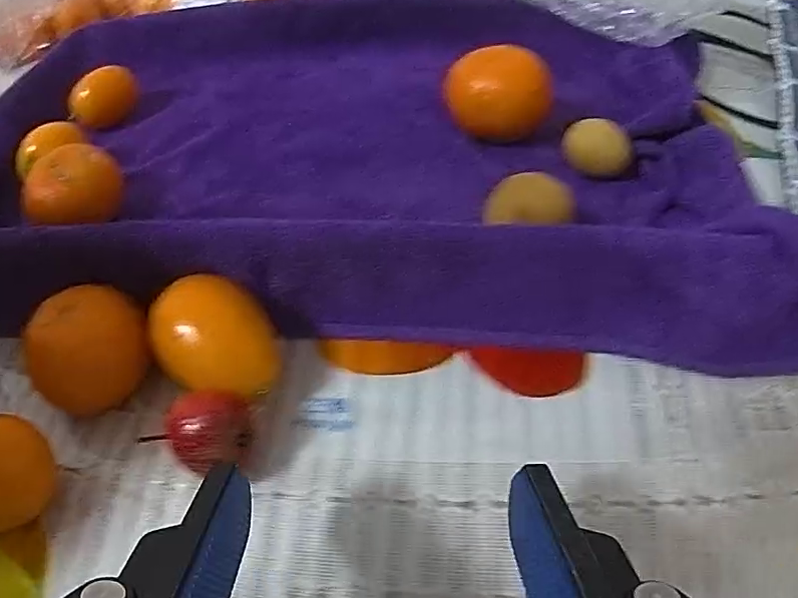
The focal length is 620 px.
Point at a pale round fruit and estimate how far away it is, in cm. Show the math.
Pixel: (530, 196)
Edge pixels: (487, 197), (572, 197)
Size in pixels = 572 - 487 = 85 px
Physical size ≈ 2.7 cm
Distance = focal length × physical size / size in pixels = 620 × 2.7 / 85 = 19.7 cm
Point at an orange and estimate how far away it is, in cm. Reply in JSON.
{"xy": [85, 355], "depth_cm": 15.8}
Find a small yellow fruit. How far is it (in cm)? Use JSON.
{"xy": [597, 146], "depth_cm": 21.3}
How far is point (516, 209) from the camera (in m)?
0.18
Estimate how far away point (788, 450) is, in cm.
14.4
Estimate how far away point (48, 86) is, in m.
0.29
